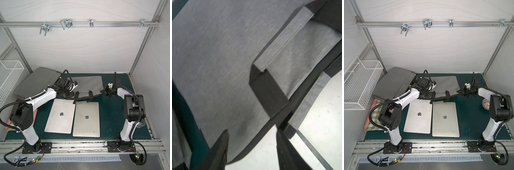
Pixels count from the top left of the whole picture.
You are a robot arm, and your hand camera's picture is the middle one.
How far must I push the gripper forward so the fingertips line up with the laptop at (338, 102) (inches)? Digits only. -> 2.8
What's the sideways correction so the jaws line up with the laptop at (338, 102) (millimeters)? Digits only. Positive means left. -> -150
